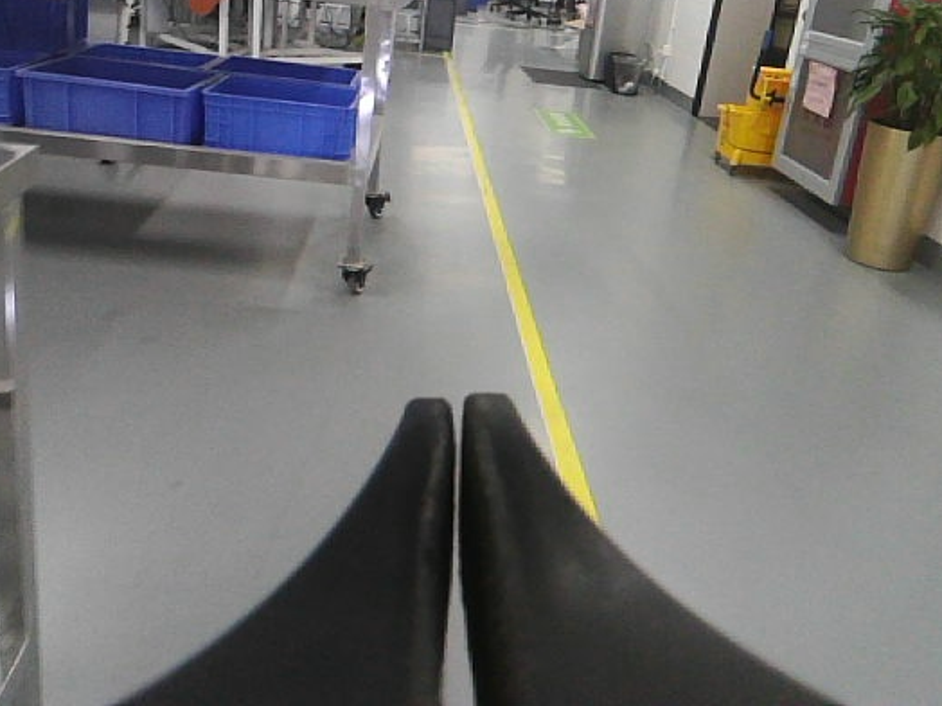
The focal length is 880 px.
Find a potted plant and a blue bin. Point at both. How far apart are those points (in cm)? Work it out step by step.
Potted plant: at (923, 69), depth ≈ 309.8 cm
Blue bin: at (256, 114), depth ≈ 236.3 cm
Offset across the image ≈ 215.6 cm
Depth offset = 309.8 − 236.3 = 73.5 cm
Distance = √(offset across the image² + depth offset²) = √(215.6² + 73.5²) = 227.8 cm
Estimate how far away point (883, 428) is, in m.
2.165
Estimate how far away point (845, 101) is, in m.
3.659
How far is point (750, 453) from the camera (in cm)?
196.9
